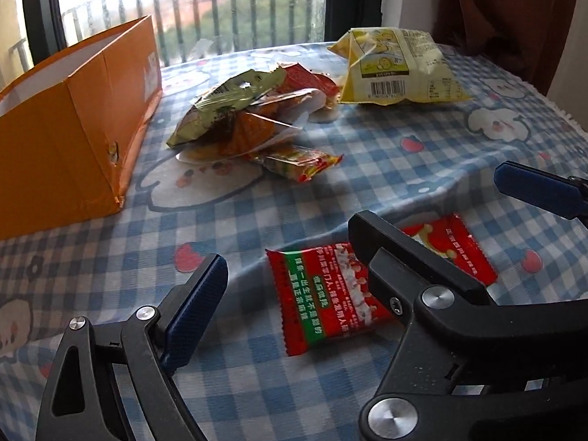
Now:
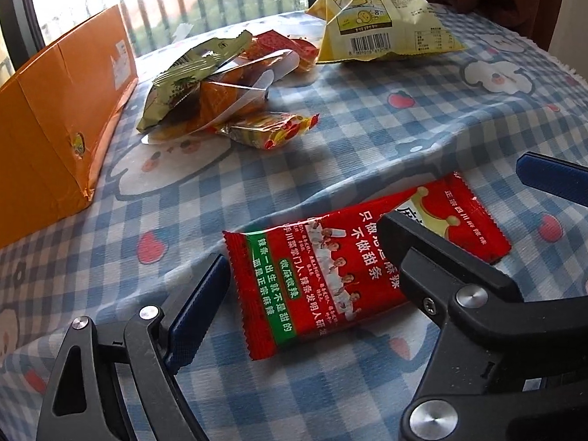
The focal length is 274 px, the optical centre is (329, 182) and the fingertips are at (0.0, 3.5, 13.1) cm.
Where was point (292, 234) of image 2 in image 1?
[323, 256]
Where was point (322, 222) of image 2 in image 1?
[347, 247]
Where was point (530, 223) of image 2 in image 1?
[514, 256]
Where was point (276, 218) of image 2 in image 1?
[309, 242]
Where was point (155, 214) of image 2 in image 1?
[191, 228]
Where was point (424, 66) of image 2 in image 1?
[432, 111]
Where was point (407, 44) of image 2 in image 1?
[420, 92]
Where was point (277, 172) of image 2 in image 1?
[306, 201]
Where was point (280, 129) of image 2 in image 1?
[312, 166]
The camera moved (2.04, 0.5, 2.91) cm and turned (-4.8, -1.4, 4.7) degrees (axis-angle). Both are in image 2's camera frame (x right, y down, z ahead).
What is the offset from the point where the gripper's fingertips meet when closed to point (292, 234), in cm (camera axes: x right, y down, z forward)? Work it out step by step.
In image 1: (323, 256)
Lens distortion: small
Without the rotation = (323, 256) rotated by (4.8, 1.4, -4.7) degrees = (335, 232)
Disparity in x = 335 - 292 = 43 px
Pixels from centre = 335 - 329 = 6 px
Depth = (focal length * move right - pixels from centre * move ahead) / disparity = (274 * 2.04 - 6 * 2.91) / 43 = (558.96 - 17.46) / 43 = 541.5 / 43 = 12.6 cm
Right of the camera = (x - centre x) * depth / focal length = (292 - 329) * 12.6 / 274 = -1.7 cm
Down from the camera = (y - centre y) * depth / focal length = (234 - 182) * 12.6 / 274 = 2.4 cm
Offset = (right, down, depth) - fingertips = (-1.7, 2.4, 12.6) - (0.0, 3.5, 13.1) = (-1.7, -1.1, -0.5) cm
Would closing now pinch that exact spot? maybe
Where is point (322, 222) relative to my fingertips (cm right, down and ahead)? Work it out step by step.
In image 1: (347, 247)
Lens distortion: small
Without the rotation = (347, 247) rotated by (4.8, 1.4, -4.7) degrees = (358, 221)
Disparity in x = 358 - 322 = 36 px
Pixels from centre = 358 - 329 = 29 px
Depth = (focal length * move right - pixels from centre * move ahead) / disparity = (274 * 2.04 - 29 * 2.91) / 36 = (558.96 - 84.39) / 36 = 474.57 / 36 = 13.2 cm
Right of the camera = (x - centre x) * depth / focal length = (322 - 329) * 13.2 / 274 = -0.3 cm
Down from the camera = (y - centre y) * depth / focal length = (222 - 182) * 13.2 / 274 = 1.9 cm
Offset = (right, down, depth) - fingertips = (-0.3, 1.9, 13.2) - (0.0, 3.5, 13.1) = (-0.3, -1.6, 0.1) cm
Would closing now pinch that exact spot? maybe
